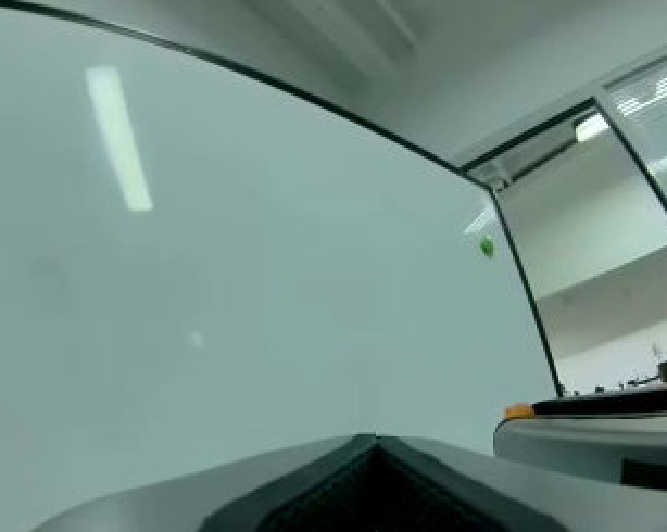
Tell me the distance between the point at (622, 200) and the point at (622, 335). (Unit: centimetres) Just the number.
120
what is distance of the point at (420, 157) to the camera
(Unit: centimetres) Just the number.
49
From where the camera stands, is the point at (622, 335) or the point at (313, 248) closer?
point at (313, 248)
